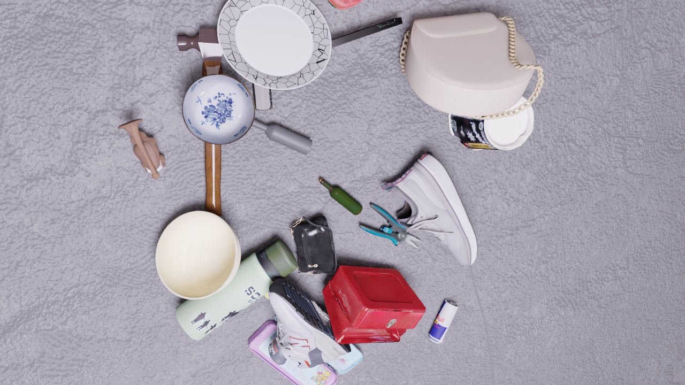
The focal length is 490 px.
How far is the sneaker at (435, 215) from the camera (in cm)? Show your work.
Opposite edges: (415, 161), (472, 264)
True size parallel to the image plane ~ 23.5 cm
Size in the image = sqrt((472 - 415)**2 + (264 - 161)**2) = 118 px
Depth = focal length * true size / size in the image = 490 * 23.5 / 118 = 97.6 cm
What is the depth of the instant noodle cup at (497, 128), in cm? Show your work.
Opposite edges: (449, 129), (534, 120)
True size parallel to the image plane ~ 16.4 cm
Size in the image = sqrt((534 - 449)**2 + (129 - 120)**2) = 85 px
Depth = focal length * true size / size in the image = 490 * 16.4 / 85 = 94.5 cm
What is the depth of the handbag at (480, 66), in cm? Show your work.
Opposite edges: (400, 68), (542, 68)
True size parallel to the image plane ~ 24.6 cm
Size in the image = 542 - 400 = 142 px
Depth = focal length * true size / size in the image = 490 * 24.6 / 142 = 84.9 cm
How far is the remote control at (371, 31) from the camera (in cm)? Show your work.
Opposite edges: (331, 43), (401, 19)
True size parallel to the image plane ~ 13.2 cm
Size in the image = sqrt((401 - 331)**2 + (43 - 19)**2) = 74 px
Depth = focal length * true size / size in the image = 490 * 13.2 / 74 = 87.4 cm
